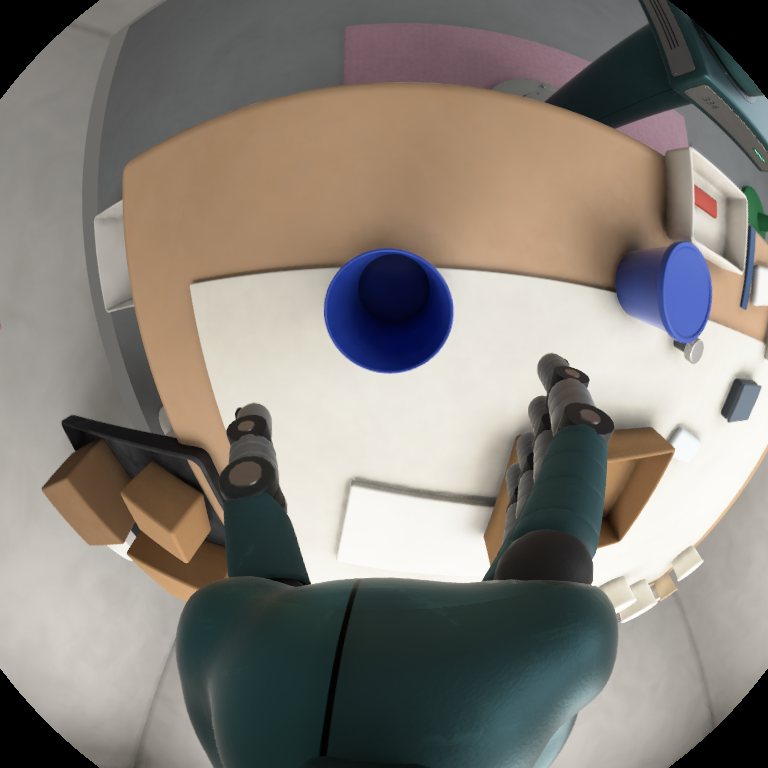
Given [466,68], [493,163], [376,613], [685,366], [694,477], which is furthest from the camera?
[466,68]

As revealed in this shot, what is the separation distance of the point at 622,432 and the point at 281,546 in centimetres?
46.3

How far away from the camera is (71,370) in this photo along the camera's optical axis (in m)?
0.92

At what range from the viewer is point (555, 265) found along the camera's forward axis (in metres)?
0.25

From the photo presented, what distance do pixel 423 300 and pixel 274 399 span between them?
0.22 m

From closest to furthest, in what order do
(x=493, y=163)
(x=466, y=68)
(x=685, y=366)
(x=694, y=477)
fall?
(x=493, y=163) → (x=685, y=366) → (x=694, y=477) → (x=466, y=68)

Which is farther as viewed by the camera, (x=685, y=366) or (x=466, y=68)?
(x=466, y=68)

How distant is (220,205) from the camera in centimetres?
24.4

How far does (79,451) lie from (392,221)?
0.92m

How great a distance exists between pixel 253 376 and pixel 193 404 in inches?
5.57

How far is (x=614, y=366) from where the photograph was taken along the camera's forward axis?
0.29 meters

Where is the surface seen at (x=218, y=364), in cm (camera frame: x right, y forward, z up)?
(-21.5, 33.1, 2.5)

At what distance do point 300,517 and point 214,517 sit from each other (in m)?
0.28

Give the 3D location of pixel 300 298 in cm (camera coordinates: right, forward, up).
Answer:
(-8.8, 28.7, 9.0)

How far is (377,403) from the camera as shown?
341 mm

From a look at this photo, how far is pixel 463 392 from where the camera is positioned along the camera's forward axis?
32.6 cm

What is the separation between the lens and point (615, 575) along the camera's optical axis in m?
0.63

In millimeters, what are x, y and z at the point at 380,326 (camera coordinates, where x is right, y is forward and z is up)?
(-3, 272, 55)

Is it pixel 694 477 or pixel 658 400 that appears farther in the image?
pixel 694 477

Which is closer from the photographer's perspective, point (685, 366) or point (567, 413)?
point (567, 413)

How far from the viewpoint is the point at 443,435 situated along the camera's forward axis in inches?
14.04

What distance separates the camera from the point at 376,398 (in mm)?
338

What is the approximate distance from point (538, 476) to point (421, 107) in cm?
32.1
